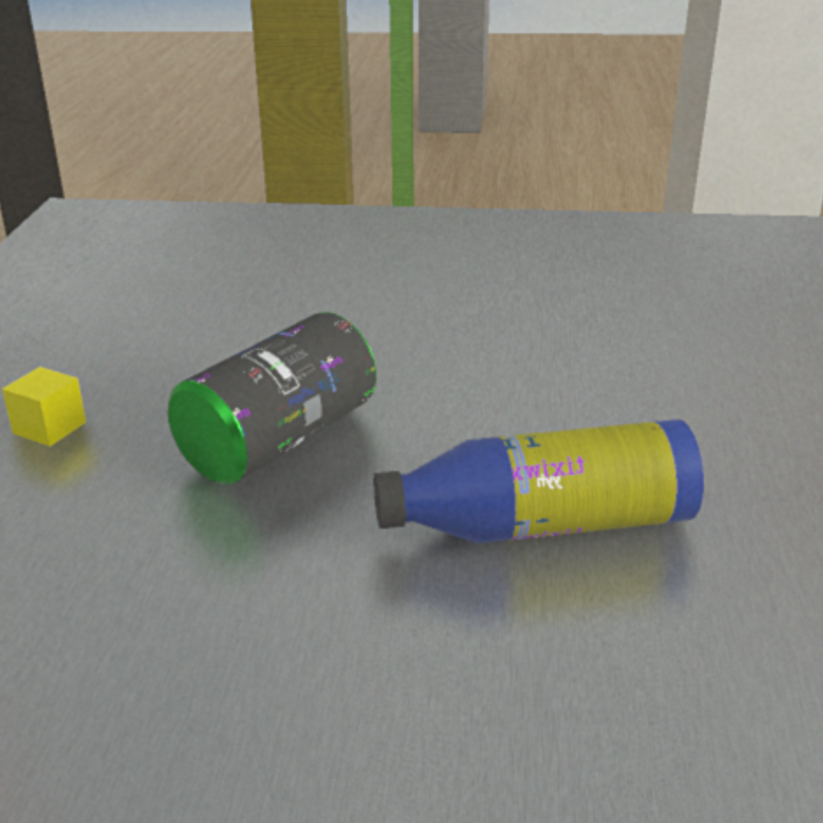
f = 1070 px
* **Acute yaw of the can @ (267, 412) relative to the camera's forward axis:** 39°
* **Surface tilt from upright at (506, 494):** 28°
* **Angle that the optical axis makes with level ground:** 31°
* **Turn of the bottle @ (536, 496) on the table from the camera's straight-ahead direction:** 81°
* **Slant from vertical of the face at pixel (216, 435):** 0°
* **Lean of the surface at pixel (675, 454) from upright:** 54°
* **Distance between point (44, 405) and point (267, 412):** 6in
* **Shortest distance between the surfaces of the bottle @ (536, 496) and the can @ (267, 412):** 3in
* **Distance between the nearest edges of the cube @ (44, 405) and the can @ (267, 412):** 3in
